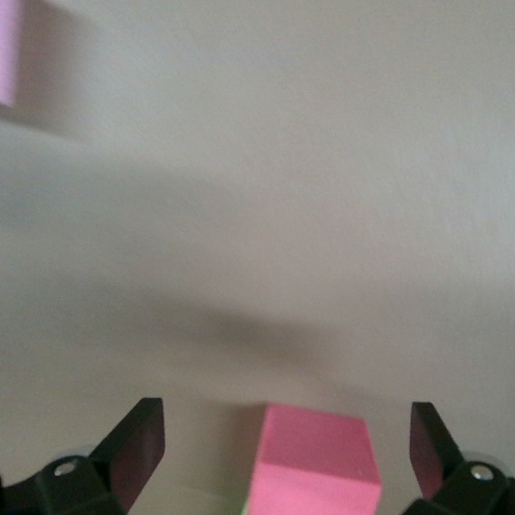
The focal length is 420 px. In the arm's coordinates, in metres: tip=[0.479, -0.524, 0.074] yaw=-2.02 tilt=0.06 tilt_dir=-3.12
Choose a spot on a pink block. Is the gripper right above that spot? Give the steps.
Pink block: at (311, 461)
Spot straight below the gripper: (292, 351)
Offset right in the image ≈ 0.008 m
Offset up in the image ≈ -0.036 m
Image right, in the arm's axes = (cos(yaw), sin(yaw)) = (cos(-2.02), sin(-2.02)) = (-0.434, -0.901)
Image up, in the arm's axes = (-sin(yaw), cos(yaw)) = (0.901, -0.434)
Move = offset right × image right + offset up × image up = 0.008 × (-0.434, -0.901) + (-0.036) × (0.901, -0.434) = (-0.036, 0.008) m
New position = tip + move = (0.479, -0.524) + (-0.036, 0.008) = (0.443, -0.516) m
Length of the move = √((-0.036)² + 0.008²) = 0.037 m
Lined up (within 0.02 m)? 0.037 ≥ 0.02, so no
